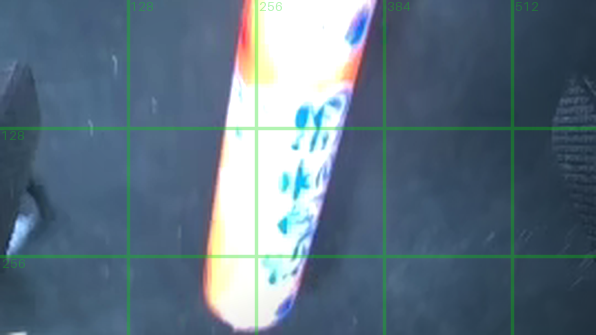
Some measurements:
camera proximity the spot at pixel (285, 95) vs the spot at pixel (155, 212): the spot at pixel (285, 95)
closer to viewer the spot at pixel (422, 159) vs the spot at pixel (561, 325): the spot at pixel (422, 159)
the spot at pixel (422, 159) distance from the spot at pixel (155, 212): 8.0 centimetres
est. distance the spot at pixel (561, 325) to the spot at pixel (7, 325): 18.6 centimetres
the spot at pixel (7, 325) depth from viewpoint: 25.3 centimetres
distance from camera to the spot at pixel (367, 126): 19.0 centimetres
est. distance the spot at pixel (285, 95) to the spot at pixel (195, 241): 7.7 centimetres
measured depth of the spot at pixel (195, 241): 22.0 centimetres
